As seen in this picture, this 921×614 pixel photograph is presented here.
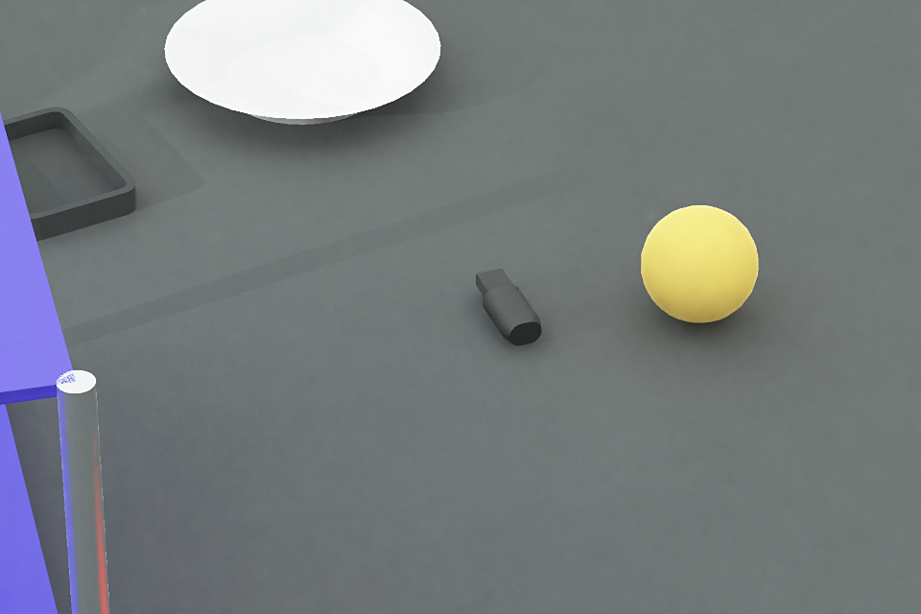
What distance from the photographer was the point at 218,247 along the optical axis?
1.661 metres

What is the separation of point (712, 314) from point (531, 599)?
8.15 inches

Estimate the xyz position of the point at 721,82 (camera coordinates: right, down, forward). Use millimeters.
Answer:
(135, -116, 1793)

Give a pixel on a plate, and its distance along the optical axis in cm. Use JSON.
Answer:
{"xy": [302, 56], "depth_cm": 180.3}

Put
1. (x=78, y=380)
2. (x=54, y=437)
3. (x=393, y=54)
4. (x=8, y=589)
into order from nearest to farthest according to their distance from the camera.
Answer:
1. (x=78, y=380)
2. (x=8, y=589)
3. (x=54, y=437)
4. (x=393, y=54)

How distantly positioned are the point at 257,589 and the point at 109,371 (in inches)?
6.79

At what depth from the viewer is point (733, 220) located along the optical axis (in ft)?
5.230

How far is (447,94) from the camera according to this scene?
178.1 centimetres

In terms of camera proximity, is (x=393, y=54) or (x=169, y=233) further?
(x=393, y=54)

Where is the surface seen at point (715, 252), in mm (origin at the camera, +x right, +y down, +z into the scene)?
(116, -25, 1578)

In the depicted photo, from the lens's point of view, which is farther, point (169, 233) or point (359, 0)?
point (359, 0)

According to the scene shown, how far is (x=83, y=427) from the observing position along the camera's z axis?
4.035 ft

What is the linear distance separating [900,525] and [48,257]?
1.427ft

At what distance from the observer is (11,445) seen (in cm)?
152.0

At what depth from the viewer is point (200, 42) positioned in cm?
179.5

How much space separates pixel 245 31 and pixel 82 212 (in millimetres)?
189

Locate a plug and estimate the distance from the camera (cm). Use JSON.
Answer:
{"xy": [508, 308], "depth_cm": 159.6}

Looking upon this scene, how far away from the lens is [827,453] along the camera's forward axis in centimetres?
153.1

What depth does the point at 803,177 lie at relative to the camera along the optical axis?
1718mm
